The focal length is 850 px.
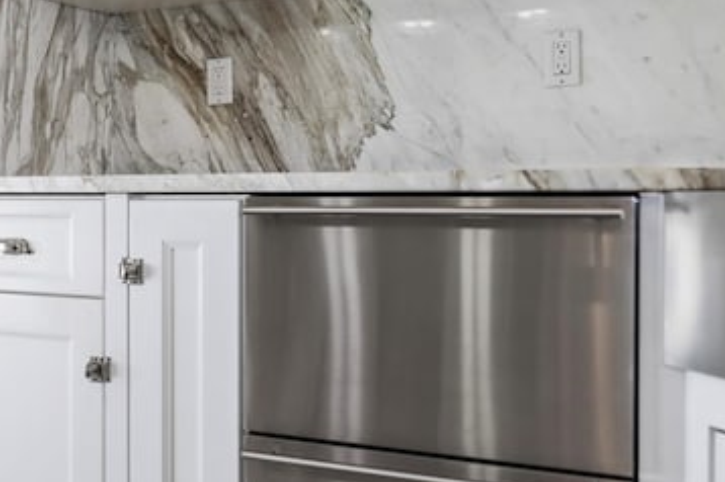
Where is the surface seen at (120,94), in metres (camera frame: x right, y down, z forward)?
(-0.66, -0.40, 2.26)

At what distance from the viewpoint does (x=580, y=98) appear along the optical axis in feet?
5.99

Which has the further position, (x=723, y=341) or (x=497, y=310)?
(x=497, y=310)

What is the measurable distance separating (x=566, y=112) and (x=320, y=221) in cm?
77

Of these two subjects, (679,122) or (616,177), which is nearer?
(616,177)

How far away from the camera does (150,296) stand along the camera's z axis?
1447mm

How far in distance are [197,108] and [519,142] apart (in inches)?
33.3

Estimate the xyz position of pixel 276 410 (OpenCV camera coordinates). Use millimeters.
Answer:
(-138, 268, 1343)

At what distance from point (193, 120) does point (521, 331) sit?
128 centimetres

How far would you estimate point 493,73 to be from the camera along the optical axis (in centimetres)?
189

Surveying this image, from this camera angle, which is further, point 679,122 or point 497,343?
point 679,122

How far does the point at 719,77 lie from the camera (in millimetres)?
1733

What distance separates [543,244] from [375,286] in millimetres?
253

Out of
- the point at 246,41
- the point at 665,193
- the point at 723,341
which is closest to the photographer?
the point at 723,341

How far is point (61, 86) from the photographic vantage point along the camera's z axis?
2.07 m

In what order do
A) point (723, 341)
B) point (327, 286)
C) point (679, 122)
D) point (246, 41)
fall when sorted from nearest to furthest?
point (723, 341) < point (327, 286) < point (679, 122) < point (246, 41)

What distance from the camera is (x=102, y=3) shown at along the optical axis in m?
2.11

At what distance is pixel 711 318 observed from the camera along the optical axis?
33.4 inches

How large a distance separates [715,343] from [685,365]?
0.19 ft

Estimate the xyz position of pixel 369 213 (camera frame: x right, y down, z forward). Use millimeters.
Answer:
(9, -41, 1262)

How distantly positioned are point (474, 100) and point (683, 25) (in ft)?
1.46

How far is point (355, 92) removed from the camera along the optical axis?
6.59 ft

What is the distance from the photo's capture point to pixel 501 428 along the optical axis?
47.4 inches
